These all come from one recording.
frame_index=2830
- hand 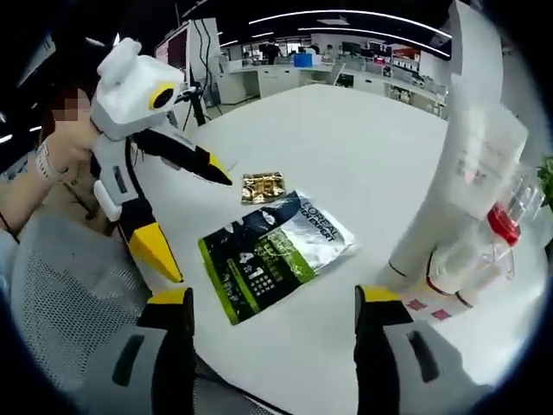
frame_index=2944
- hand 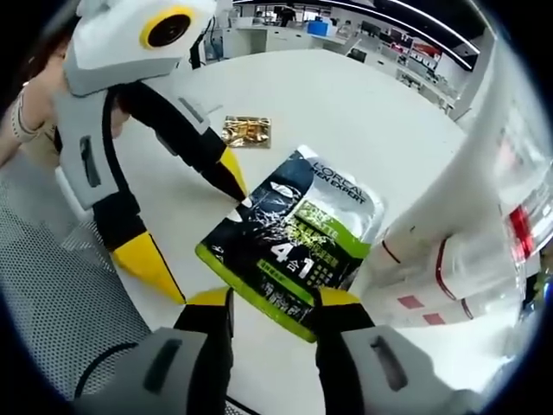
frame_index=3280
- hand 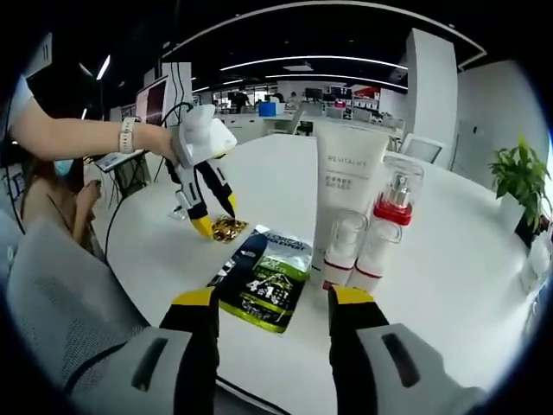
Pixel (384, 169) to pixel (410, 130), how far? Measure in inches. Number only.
107.8

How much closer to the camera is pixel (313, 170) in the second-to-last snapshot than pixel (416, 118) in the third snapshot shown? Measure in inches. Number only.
57.8

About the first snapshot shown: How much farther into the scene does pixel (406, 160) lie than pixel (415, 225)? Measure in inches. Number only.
7.5

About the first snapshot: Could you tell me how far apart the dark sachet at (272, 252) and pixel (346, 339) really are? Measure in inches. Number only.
4.7

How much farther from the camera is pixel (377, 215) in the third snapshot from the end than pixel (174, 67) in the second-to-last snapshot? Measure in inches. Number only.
5.0

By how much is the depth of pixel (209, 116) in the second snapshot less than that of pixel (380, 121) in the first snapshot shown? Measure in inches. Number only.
8.2

